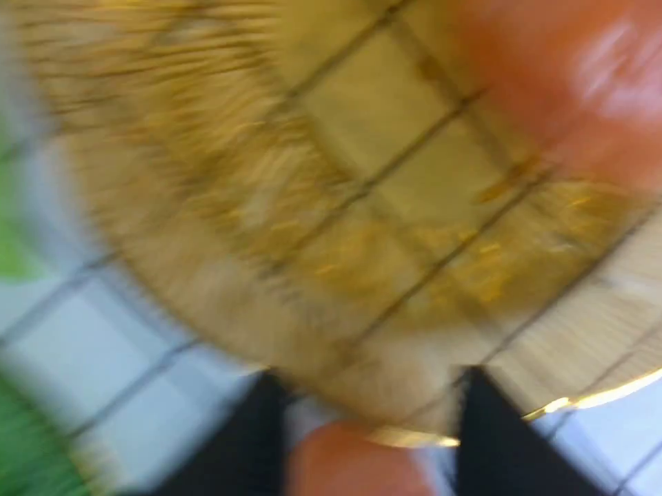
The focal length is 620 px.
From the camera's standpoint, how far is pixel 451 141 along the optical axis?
8.92 inches

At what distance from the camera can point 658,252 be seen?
24.0 centimetres

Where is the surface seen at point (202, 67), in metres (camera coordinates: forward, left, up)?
(0.210, 0.042, 0.060)

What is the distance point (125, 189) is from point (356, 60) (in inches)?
3.52

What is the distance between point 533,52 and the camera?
218 millimetres

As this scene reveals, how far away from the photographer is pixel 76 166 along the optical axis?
208 mm

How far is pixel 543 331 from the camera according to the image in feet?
0.78

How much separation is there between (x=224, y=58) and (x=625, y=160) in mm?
152

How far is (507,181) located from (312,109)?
3.04 inches

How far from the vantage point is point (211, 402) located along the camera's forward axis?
0.22 m

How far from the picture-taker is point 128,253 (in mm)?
213

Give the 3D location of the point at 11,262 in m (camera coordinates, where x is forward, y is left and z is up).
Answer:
(0.194, 0.096, -0.005)

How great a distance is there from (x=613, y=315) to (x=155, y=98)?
0.19 metres

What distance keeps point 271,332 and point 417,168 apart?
79 millimetres

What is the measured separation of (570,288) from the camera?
0.779 feet

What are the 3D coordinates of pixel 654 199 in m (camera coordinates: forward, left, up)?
(0.238, -0.126, 0.019)

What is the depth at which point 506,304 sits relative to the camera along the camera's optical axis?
0.771 feet

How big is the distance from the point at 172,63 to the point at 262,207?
0.06m
